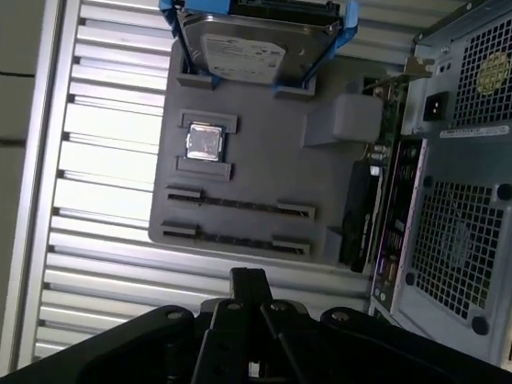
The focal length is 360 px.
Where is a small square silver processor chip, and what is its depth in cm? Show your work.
Pixel: (205, 141)
Edge pixels: (186, 140), (222, 144)
Apparent size = sqrt((222 - 186)^2 + (144 - 140)^2) = 36 px
True size ≈ 3.5 cm
Distance from the camera = focal length * true size / apparent size = 360 * 3.5 / 36 = 35.0 cm
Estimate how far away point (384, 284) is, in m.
0.337
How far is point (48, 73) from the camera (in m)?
0.368
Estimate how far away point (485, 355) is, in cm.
20.9
